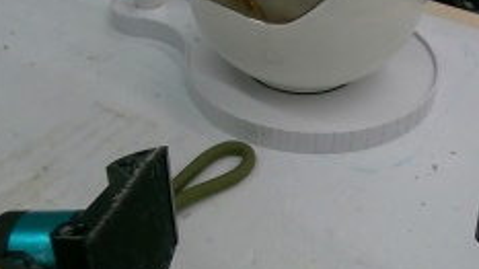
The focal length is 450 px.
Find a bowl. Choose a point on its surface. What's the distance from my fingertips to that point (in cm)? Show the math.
Where the fingertips would meet: at (326, 224), depth: about 11.2 cm
Bowl: at (305, 37), depth: about 21.4 cm
Forward = object depth - fingertip depth = 21.4 - 11.2 = 10.2 cm
Right of the fingertips: about -0.2 cm
Down from the fingertips: about -8.4 cm
Straight-line distance = sqrt(forward^2 + right^2 + down^2) = sqrt(10.2^2 + (-0.2)^2 + (-8.4)^2) = 13.2 cm
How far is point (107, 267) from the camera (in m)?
0.078
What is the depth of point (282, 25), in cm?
20.9
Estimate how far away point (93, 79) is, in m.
0.294
